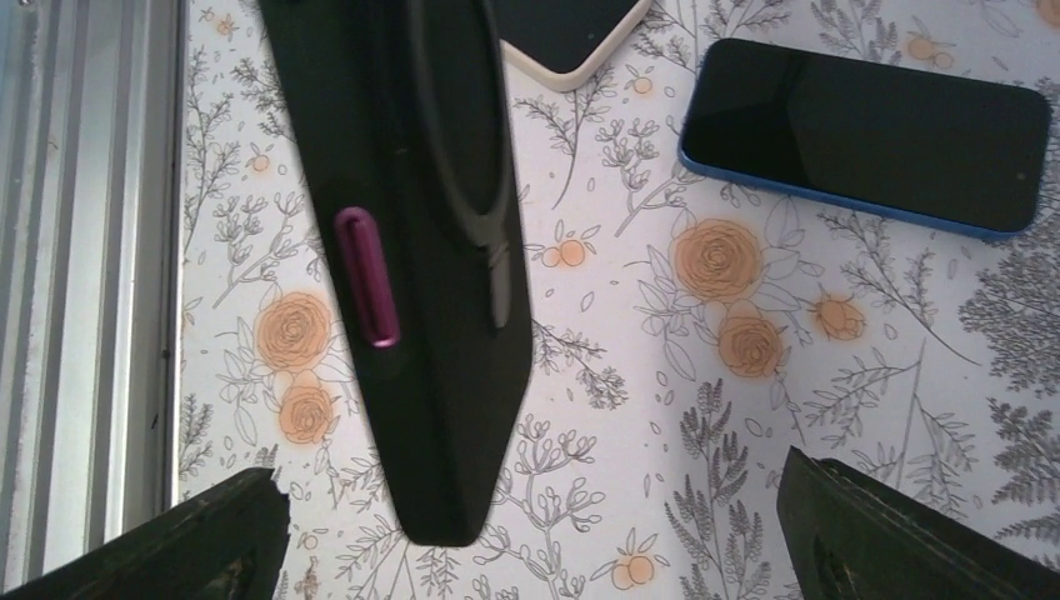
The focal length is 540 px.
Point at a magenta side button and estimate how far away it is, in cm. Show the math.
Pixel: (366, 275)
Opposite edges: (350, 206), (387, 347)
Size in pixels = √((387 - 350)² + (347 - 206)²) = 146 px
Real size ≈ 1.9 cm
Distance = focal length × real size / size in pixels = 540 × 1.9 / 146 = 7.0 cm
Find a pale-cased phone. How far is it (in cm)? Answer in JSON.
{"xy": [569, 38], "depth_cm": 26.6}
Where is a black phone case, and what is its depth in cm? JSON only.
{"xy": [425, 250], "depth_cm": 7.3}
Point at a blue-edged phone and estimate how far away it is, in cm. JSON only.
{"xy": [863, 131], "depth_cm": 23.7}
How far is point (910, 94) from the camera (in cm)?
23.8
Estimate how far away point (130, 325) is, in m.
0.27
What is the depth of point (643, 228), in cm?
24.9
